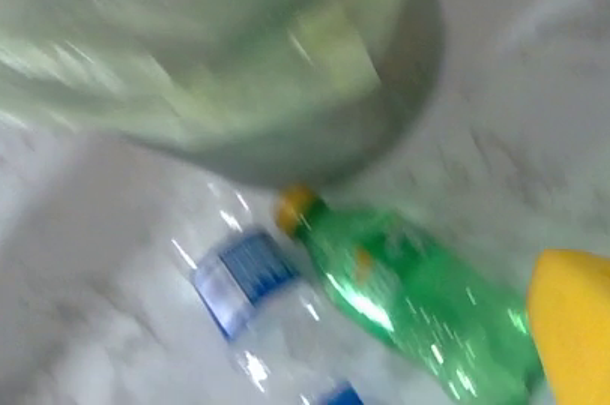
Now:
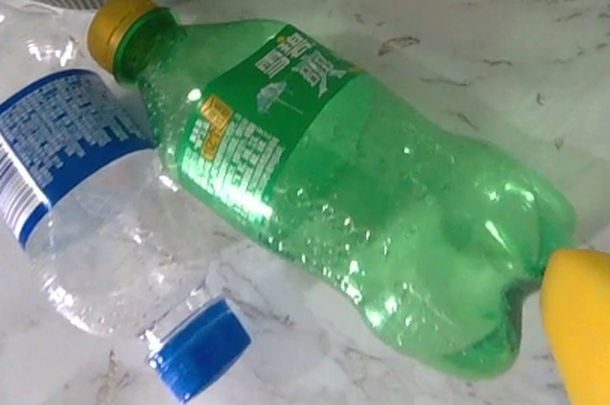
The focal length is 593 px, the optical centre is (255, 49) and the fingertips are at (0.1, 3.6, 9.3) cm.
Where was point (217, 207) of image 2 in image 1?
[360, 319]
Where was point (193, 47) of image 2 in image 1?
[343, 221]
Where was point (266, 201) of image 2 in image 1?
[392, 315]
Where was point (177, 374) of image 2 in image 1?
out of view
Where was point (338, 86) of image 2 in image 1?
[430, 250]
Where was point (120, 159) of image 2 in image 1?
[295, 287]
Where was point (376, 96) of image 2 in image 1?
[451, 258]
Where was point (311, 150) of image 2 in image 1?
[417, 285]
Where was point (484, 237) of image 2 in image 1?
[512, 346]
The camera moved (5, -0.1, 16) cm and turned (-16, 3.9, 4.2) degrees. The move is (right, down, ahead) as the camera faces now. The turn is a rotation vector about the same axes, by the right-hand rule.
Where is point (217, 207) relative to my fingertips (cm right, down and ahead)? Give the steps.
Same point in image 1: (360, 319)
Lens distortion: small
Corrected for the turn = (360, 319) rotated by (16, -3.9, -4.2) degrees = (324, 130)
Shift in x = 324 - 217 = 107 px
Pixels from centre = 324 - 255 = 69 px
Depth = (focal length × move right - pixels from centre × move ahead) / shift = (593 × 5 - 69 × 16) / 107 = (2965 - 1104) / 107 = 1861 / 107 = 17.4 cm
Right of the camera = (x - centre x) × depth / focal length = (217 - 255) × 17.4 / 593 = -1.1 cm
Down from the camera = (y - centre y) × depth / focal length = (207 - 49) × 17.4 / 593 = 4.6 cm
From the fingertips = (right, down, depth) - fingertips = (-1.1, 4.6, 17.4) - (0.1, 3.6, 9.3) = (-1.2, 1.0, 8.1) cm
Between the fingers? no
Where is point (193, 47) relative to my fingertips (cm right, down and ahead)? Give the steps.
Same point in image 1: (343, 221)
Lens distortion: small
Corrected for the turn = (343, 221) rotated by (16, -3.9, -4.2) degrees = (305, 45)
Shift in x = 305 - 193 = 112 px
Pixels from centre = 305 - 255 = 50 px
Depth = (focal length × move right - pixels from centre × move ahead) / shift = (593 × 5 - 50 × 16) / 112 = (2965 - 800) / 112 = 2165 / 112 = 19.3 cm
Right of the camera = (x - centre x) × depth / focal length = (193 - 255) × 19.3 / 593 = -2.0 cm
Down from the camera = (y - centre y) × depth / focal length = (47 - 49) × 19.3 / 593 = -0.1 cm
From the fingertips = (right, down, depth) - fingertips = (-2.0, -0.1, 19.3) - (0.1, 3.6, 9.3) = (-2.1, -3.7, 10.0) cm
Between the fingers? no
